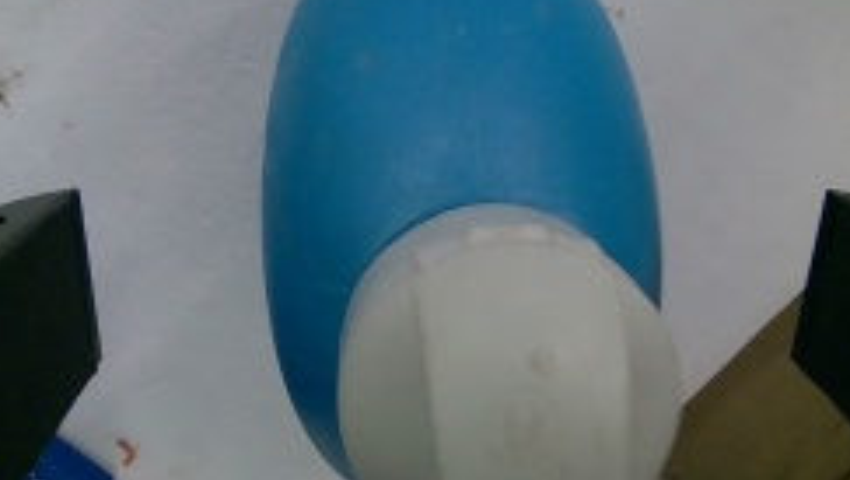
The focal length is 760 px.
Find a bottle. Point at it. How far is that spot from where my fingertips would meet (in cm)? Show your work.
Where the fingertips would meet: pixel (442, 253), depth ~ 11.4 cm
Bottle: pixel (477, 352), depth ~ 6.5 cm
Forward = object depth - fingertip depth = 6.5 - 11.4 = -4.9 cm
Right of the fingertips ~ -0.1 cm
Down from the fingertips ~ 0.5 cm
Straight-line distance = sqrt(forward**2 + right**2 + down**2) = sqrt((-4.9)**2 + (-0.1)**2 + 0.5**2) = 4.9 cm
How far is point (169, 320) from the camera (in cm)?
26.7
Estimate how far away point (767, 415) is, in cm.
41.0
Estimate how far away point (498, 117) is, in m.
0.09
